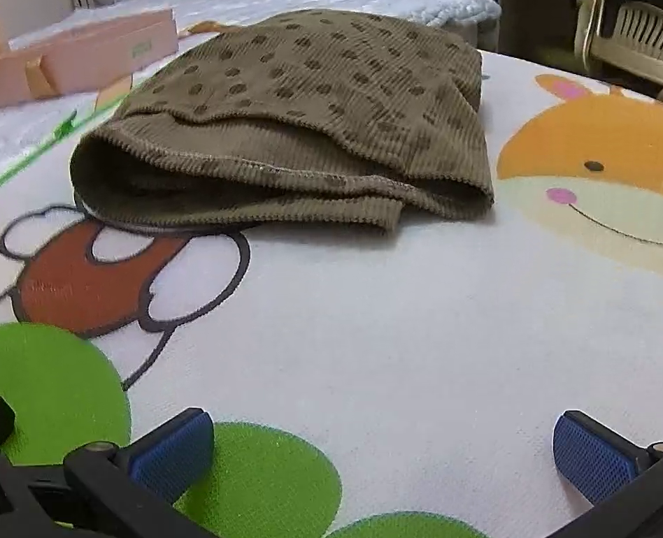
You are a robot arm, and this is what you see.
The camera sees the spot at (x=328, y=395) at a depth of 15.2 centimeters.
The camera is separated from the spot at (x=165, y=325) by 18.1 centimeters.
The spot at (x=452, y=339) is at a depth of 16.8 centimeters.
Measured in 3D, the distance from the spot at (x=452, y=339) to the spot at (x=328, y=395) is 4.7 centimeters.
